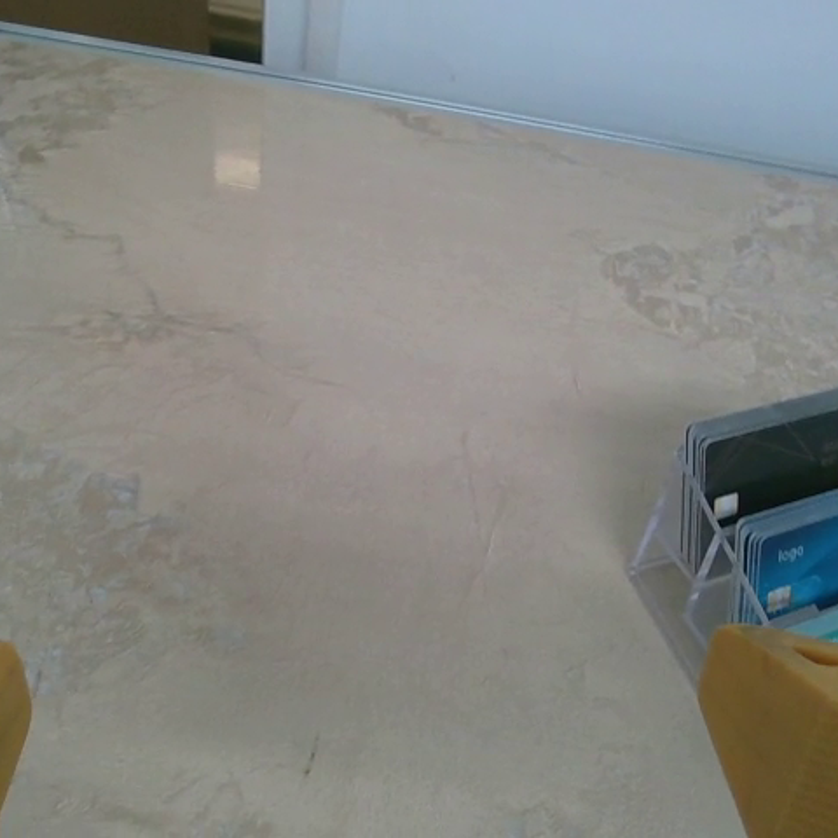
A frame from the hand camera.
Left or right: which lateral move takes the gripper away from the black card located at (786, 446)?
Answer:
left
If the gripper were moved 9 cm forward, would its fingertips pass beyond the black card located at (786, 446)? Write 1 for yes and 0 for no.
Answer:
0
